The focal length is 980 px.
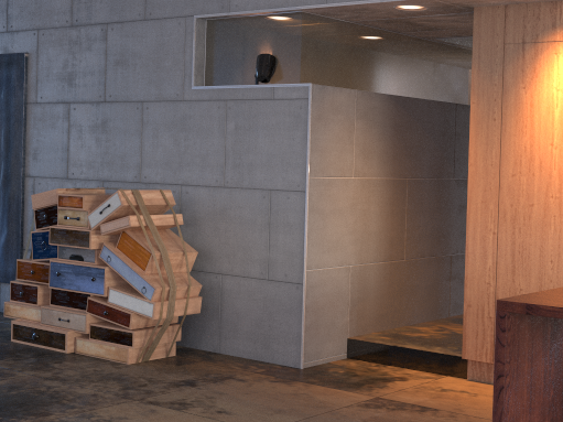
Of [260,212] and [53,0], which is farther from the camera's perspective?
[53,0]

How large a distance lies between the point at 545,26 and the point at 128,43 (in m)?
3.80

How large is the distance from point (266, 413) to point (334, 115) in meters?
2.50

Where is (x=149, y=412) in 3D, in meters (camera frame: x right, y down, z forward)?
(-0.79, 1.22, 6.13)

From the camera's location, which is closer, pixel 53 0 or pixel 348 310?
pixel 348 310

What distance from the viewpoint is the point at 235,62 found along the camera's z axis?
7.97 m

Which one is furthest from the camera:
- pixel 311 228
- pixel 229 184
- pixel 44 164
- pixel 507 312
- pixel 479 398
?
pixel 44 164

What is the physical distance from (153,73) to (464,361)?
3.60 meters

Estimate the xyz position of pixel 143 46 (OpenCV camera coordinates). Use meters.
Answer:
(-1.17, -1.41, 8.55)

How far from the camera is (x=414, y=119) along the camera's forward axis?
8.35m

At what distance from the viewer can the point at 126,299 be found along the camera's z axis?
7596 mm

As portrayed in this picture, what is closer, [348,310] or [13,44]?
[348,310]

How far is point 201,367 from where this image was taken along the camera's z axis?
7449mm

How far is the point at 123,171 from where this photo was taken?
8741 millimetres

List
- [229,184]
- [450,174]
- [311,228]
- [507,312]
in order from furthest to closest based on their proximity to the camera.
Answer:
[450,174]
[229,184]
[311,228]
[507,312]

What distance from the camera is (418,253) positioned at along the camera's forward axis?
8.50 metres

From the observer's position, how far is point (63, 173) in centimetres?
931

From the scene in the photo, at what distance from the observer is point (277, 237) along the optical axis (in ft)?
24.8

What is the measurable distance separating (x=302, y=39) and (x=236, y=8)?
2.16 feet

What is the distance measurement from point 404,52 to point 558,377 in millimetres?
4425

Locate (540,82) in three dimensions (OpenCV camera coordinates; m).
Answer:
(1.78, -0.89, 6.56)

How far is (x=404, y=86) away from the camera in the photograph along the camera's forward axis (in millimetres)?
8556

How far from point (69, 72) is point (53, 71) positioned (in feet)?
0.82
